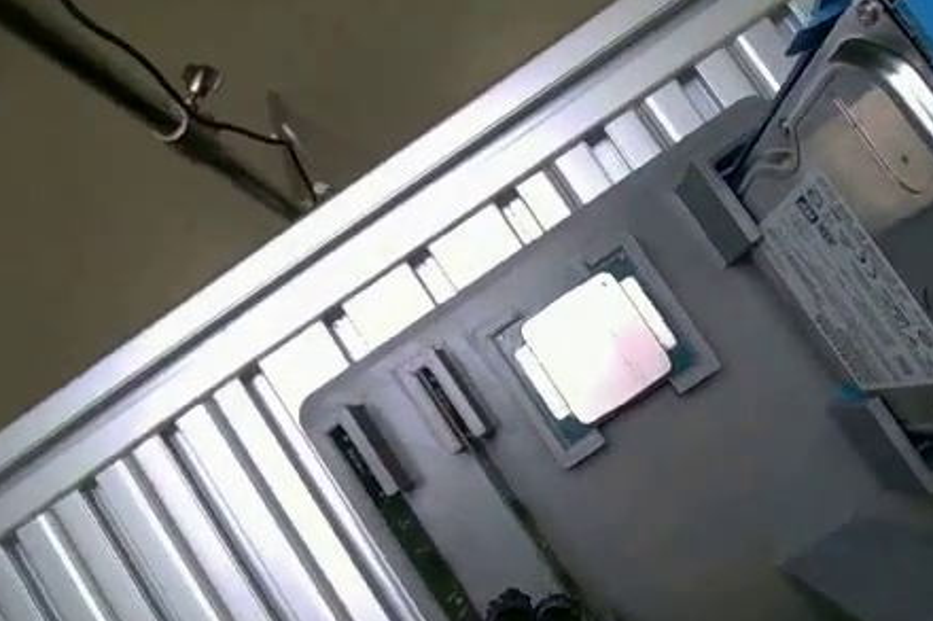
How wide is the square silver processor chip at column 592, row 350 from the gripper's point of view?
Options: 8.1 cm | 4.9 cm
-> 4.9 cm
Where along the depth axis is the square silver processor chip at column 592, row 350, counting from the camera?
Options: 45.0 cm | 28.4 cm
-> 28.4 cm
